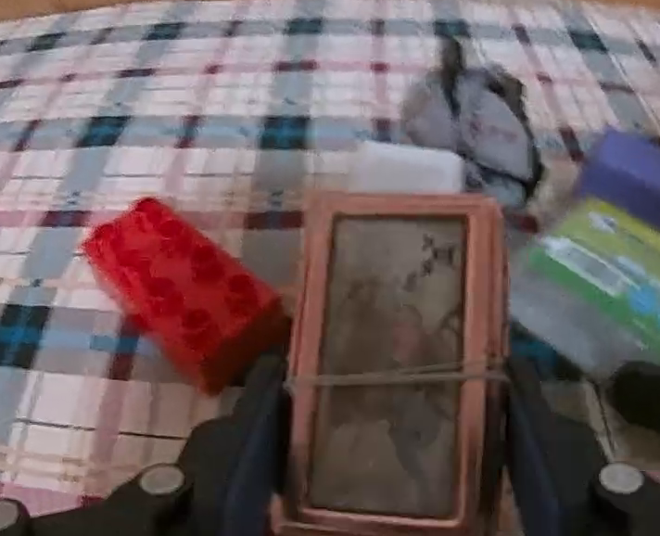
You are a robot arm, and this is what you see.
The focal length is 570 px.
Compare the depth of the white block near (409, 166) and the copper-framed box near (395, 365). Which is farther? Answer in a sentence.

The white block is deeper.

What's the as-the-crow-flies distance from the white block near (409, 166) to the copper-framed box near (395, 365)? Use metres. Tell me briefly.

About 0.093 meters, straight-line.

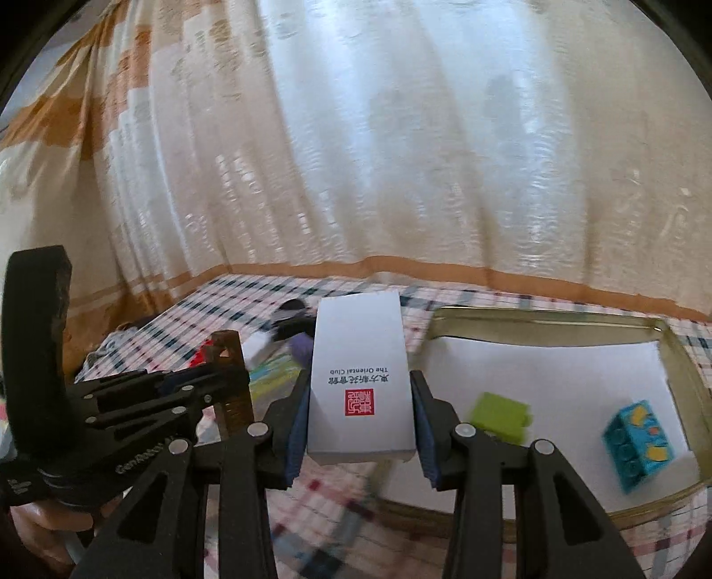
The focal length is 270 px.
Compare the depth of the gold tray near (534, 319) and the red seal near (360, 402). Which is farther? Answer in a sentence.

The gold tray is deeper.

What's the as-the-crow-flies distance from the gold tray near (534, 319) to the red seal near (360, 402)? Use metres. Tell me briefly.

About 0.221 meters, straight-line.

